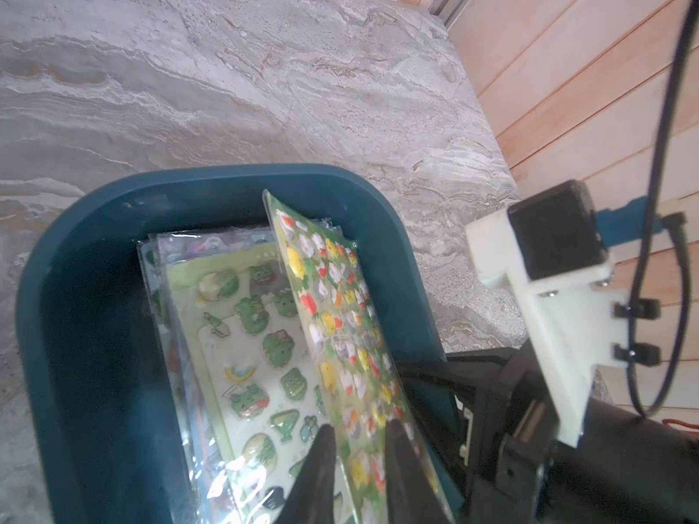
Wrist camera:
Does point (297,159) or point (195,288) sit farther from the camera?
Point (297,159)
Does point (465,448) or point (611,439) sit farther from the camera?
Point (465,448)
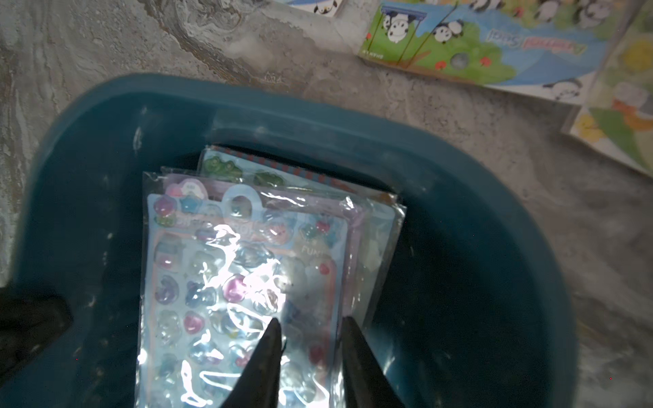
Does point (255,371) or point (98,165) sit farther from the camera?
Point (98,165)
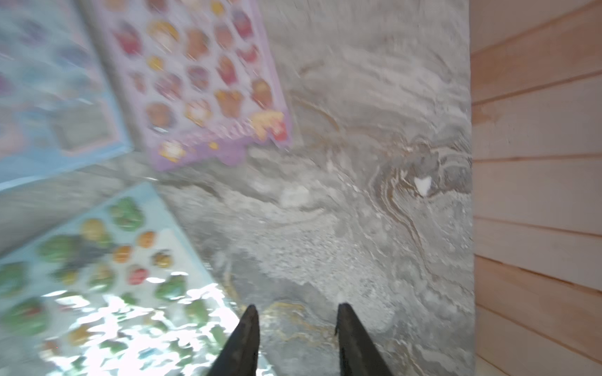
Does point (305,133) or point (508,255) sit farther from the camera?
Point (508,255)
